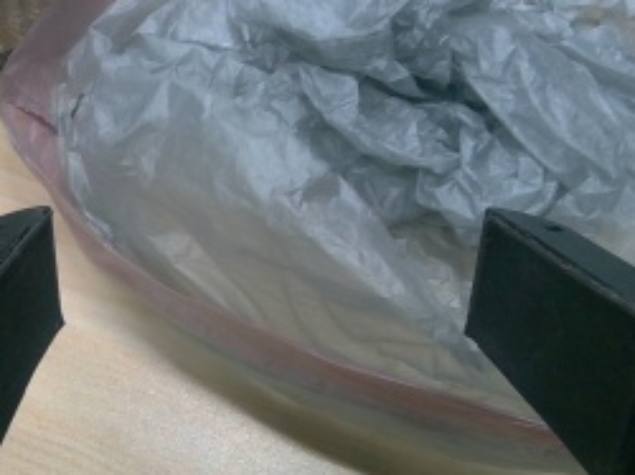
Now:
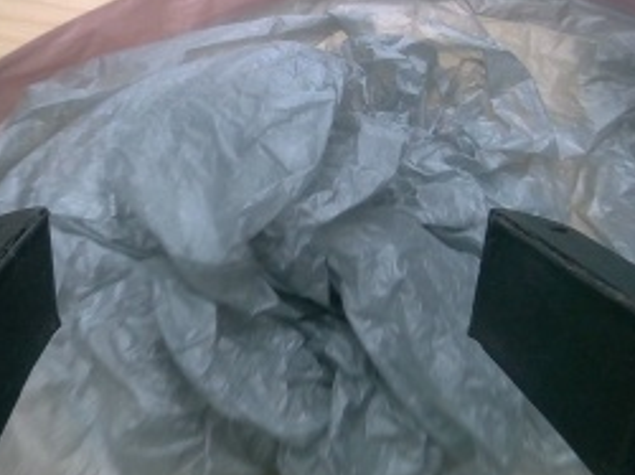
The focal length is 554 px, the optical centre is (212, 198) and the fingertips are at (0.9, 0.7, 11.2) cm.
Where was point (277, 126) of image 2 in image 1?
out of view
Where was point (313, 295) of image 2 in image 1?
[437, 73]
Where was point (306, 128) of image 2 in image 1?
out of view
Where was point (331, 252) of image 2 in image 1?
[453, 34]
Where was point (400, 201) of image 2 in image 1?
[502, 13]
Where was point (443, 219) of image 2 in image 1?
[538, 30]
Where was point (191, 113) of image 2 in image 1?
out of view
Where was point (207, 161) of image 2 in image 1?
out of view
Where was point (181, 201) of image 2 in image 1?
[315, 15]
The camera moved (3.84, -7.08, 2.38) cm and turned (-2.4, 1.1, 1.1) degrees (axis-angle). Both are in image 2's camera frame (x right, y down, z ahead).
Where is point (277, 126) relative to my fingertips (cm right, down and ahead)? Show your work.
Match in image 1: out of view, so can't triangulate
Depth ≈ 15.8 cm
Right of the camera = (x - centre x) × depth / focal length = (277 - 212) × 15.8 / 554 = 1.9 cm
Down from the camera = (y - centre y) × depth / focal length = (126 - 198) × 15.8 / 554 = -2.1 cm
From the fingertips = (right, down, depth) - fingertips = (1.9, -2.1, 15.8) - (0.9, 0.7, 11.2) = (1.0, -2.8, 4.6) cm
Between the fingers? no
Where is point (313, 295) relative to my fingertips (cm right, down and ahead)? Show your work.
Match in image 1: (437, 73)
Lens distortion: small
Without the rotation = (437, 73) rotated by (2.4, -1.1, -1.1) degrees = (424, 45)
Parallax in y = 45 - 295 = -250 px
Pixels from centre = 45 - 198 = -153 px
Depth = (focal length × move down - pixels from centre × move ahead) / parallax = (554 × (-7.08) - (-153) × 2.38) / (-250) = (-3922.32 - (-364.14)) / (-250) = -3558.18 / (-250) = 14.2 cm
Right of the camera = (x - centre x) × depth / focal length = (313 - 212) × 14.2 / 554 = 2.6 cm
Down from the camera = (y - centre y) × depth / focal length = (295 - 198) × 14.2 / 554 = 2.5 cm
From the fingertips = (right, down, depth) - fingertips = (2.6, 2.5, 14.2) - (0.9, 0.7, 11.2) = (1.7, 1.8, 3.0) cm
Between the fingers? no
